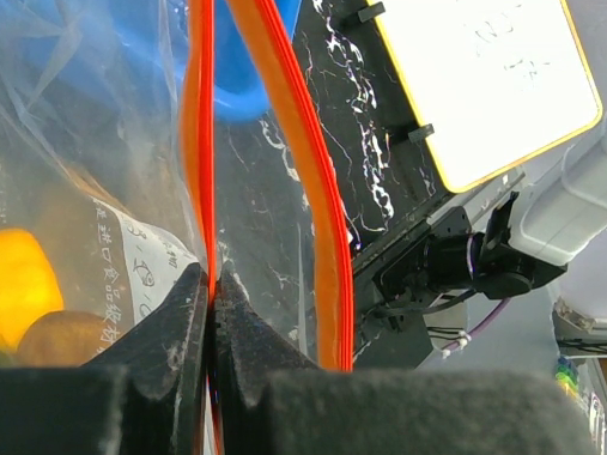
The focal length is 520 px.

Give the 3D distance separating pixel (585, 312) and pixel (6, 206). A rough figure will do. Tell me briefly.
About 33 in apart.
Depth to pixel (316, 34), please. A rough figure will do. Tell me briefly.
Pixel (316, 34) sits about 22 in away.
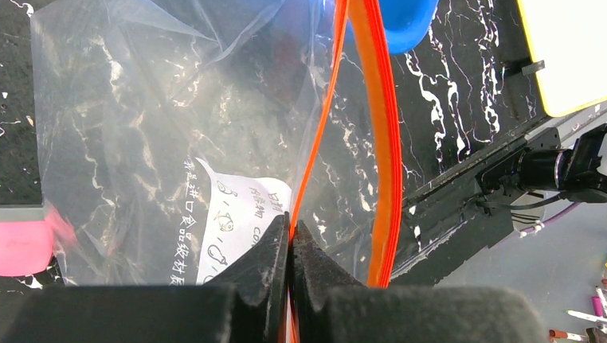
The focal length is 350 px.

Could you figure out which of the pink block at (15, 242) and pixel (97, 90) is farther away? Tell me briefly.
It's pixel (97, 90).
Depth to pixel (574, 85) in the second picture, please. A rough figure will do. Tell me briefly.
That's 20 in.
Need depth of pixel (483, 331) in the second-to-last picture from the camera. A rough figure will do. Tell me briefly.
Close to 28 in.
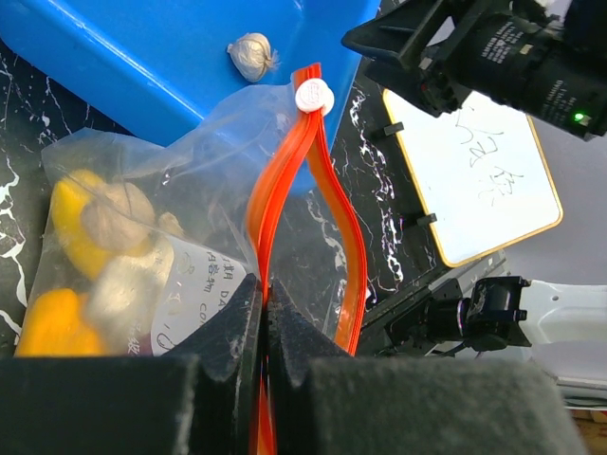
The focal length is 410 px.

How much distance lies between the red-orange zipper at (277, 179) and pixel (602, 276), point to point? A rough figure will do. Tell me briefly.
Around 31 in, point to point.
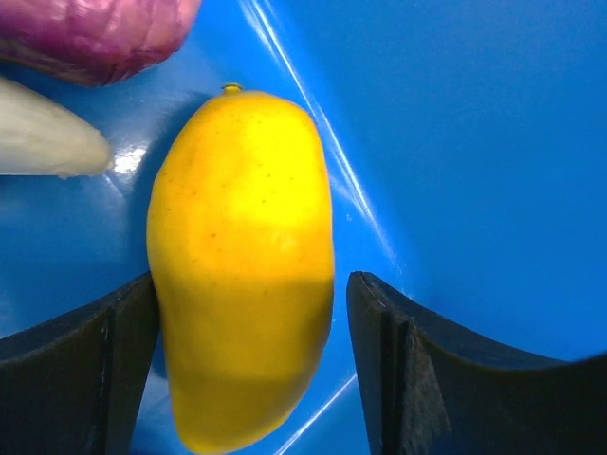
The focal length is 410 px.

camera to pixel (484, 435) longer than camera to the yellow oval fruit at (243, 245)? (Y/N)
N
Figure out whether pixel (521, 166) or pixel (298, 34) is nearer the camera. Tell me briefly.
Pixel (521, 166), by the look of it.
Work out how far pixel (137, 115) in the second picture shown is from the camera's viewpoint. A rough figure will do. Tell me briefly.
Depth: 12 in.
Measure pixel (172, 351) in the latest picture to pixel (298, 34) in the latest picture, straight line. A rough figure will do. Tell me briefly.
I'd say 5 in.
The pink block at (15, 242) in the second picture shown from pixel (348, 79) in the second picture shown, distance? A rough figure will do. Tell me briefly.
Roughly 13 in.
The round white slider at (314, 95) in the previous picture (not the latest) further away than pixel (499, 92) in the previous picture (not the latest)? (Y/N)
N
